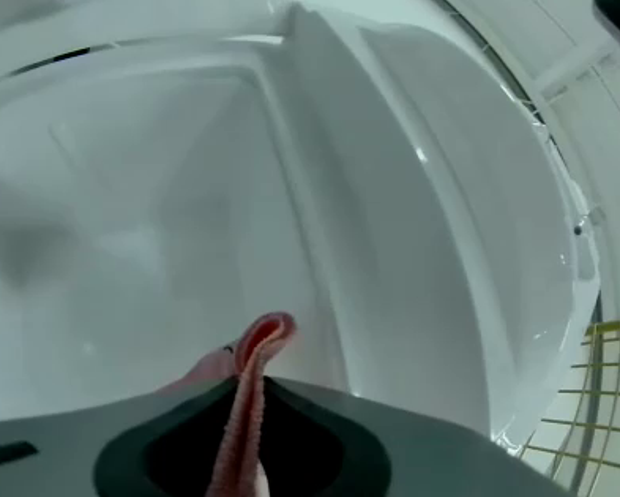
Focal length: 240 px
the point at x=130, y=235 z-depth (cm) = 21.5
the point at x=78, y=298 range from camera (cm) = 17.1
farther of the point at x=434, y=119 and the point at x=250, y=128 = point at x=250, y=128
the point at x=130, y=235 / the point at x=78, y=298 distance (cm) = 9.2
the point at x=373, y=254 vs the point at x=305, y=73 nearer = point at x=373, y=254
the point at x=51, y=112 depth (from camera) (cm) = 9.0
